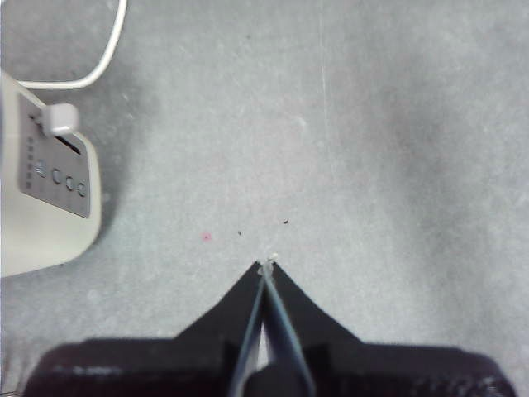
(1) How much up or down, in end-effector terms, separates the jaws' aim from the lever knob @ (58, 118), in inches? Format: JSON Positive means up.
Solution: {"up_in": 0.9}
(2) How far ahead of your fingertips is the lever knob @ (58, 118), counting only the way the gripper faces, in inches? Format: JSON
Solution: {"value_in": 7.5}
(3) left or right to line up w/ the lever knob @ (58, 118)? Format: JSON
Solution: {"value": "left"}
